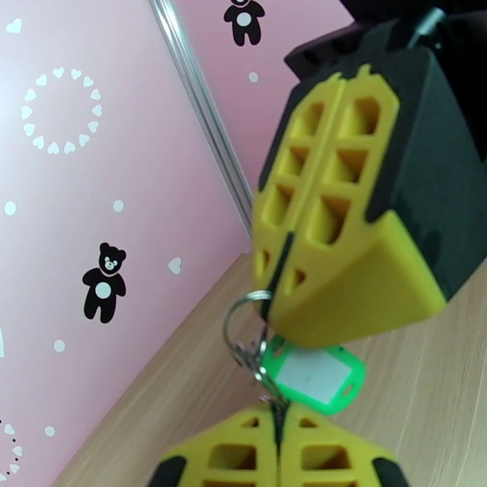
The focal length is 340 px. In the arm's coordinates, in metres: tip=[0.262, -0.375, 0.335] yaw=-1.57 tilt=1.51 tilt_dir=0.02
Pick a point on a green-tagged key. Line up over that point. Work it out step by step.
Green-tagged key: pixel (324, 379)
Where the gripper would land: (285, 417)
Error right in the picture ≈ 0.014 m
Error up in the picture ≈ 0.007 m
Picture right, in the arm's axes = (cos(yaw), sin(yaw)) = (cos(-1.57), sin(-1.57)) = (0.001, -1.000)
Picture up, in the arm's axes = (-sin(yaw), cos(yaw)) = (1.000, 0.001)
Move = error right × picture right + error up × picture up = 0.014 × (0.001, -1.000) + 0.007 × (1.000, 0.001) = (0.007, -0.014) m
Goal = tip + move = (0.262, -0.375) + (0.007, -0.014) = (0.269, -0.389) m
Length of the move = √(0.007² + (-0.014)²) = 0.016 m
Lined up before the move (within 0.02 m)? 0.016 < 0.02, so yes
